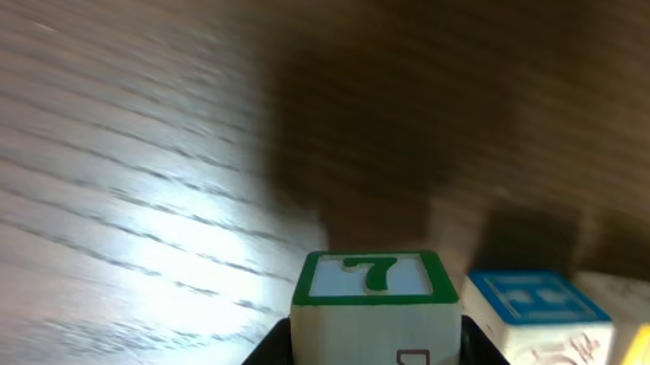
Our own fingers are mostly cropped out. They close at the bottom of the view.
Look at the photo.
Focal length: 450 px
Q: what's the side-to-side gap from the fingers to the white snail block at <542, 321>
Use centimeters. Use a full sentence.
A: The lateral offset of the white snail block at <542, 321> from the gripper fingertips is 4.3 centimetres right.
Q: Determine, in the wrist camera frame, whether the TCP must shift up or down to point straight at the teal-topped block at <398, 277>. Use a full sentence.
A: In the wrist camera image, pointing straight at the teal-topped block at <398, 277> requires the gripper to move up.
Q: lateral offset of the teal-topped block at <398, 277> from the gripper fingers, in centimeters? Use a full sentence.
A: The lateral offset of the teal-topped block at <398, 277> from the gripper fingertips is 0.6 centimetres right.
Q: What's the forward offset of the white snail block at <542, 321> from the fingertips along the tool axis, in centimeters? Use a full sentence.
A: In the pointing direction, the distance still to close between the jaws and the white snail block at <542, 321> is 1.6 centimetres.
